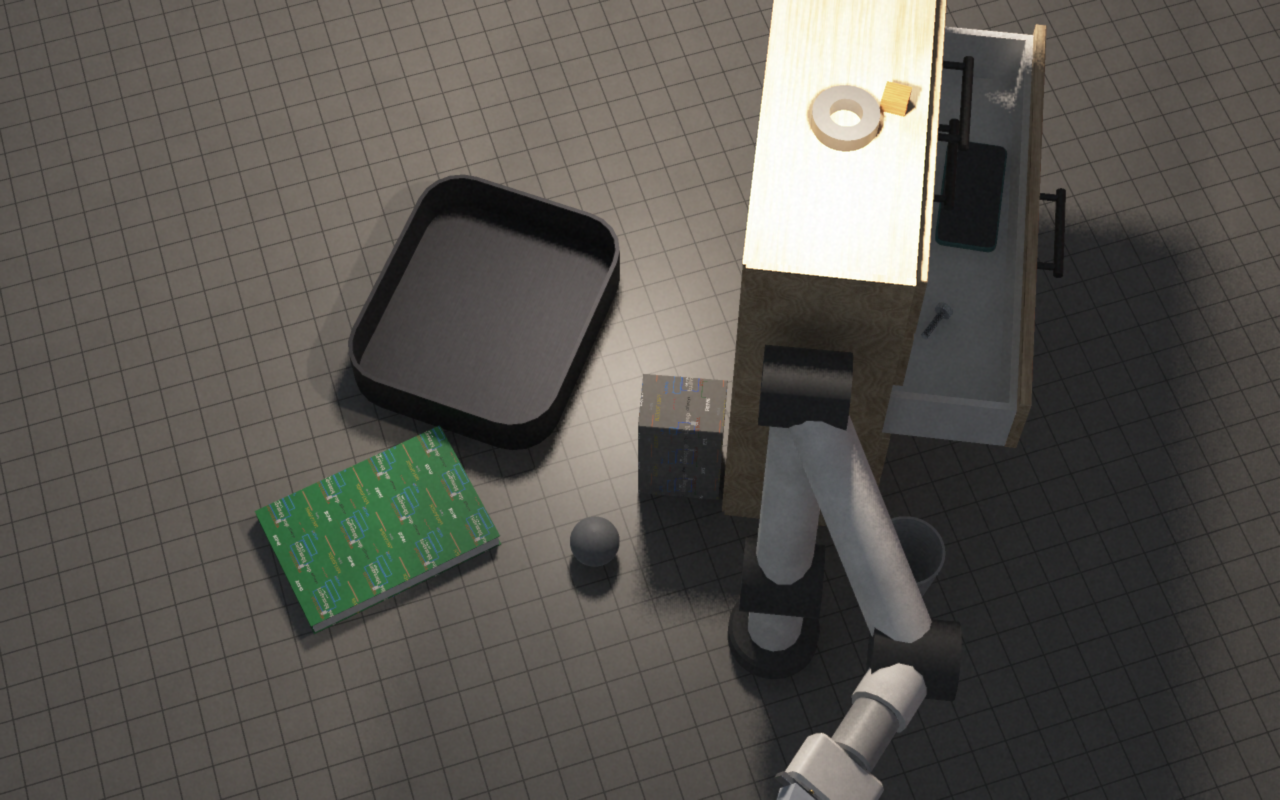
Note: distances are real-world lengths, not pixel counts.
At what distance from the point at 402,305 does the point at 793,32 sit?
0.697 metres

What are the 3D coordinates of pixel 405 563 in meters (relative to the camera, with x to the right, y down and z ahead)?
(-0.265, 0.184, 2.324)

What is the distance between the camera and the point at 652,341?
8.160 feet

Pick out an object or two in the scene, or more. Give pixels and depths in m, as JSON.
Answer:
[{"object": "block", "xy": [895, 98], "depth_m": 1.966}]

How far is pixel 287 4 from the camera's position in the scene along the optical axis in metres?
2.727

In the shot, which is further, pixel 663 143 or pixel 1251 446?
pixel 663 143

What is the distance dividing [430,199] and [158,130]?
38.6 cm

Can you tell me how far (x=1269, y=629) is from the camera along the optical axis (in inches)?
91.08

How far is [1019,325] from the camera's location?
2150 millimetres

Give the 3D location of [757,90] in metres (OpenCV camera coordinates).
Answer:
(0.152, -0.400, 2.662)

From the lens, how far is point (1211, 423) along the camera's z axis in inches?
95.88

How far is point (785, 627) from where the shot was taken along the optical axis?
2.205 m

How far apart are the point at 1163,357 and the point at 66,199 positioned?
1367mm

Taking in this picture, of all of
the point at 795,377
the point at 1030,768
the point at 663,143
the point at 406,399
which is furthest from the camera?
the point at 663,143

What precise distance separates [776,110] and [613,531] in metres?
0.566

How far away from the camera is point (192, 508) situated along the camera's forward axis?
2.383m

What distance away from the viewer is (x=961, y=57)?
2.365 m
